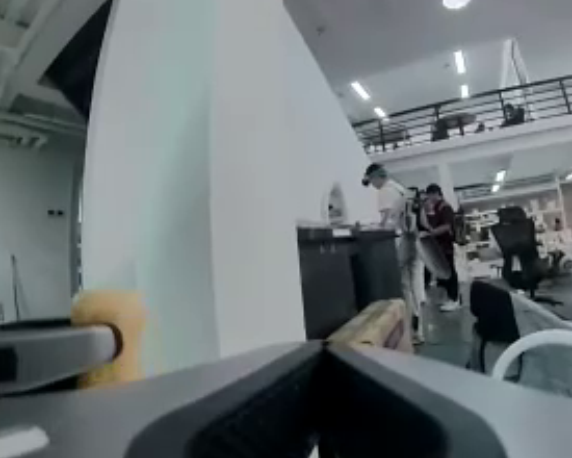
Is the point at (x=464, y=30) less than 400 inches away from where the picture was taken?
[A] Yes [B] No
A
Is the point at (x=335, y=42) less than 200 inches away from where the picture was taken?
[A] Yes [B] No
B
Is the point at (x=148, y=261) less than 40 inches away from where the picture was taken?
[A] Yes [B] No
A
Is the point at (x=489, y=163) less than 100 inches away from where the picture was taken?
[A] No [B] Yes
A
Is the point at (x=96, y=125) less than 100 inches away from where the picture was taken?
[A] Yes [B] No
A
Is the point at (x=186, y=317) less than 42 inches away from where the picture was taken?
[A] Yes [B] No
A
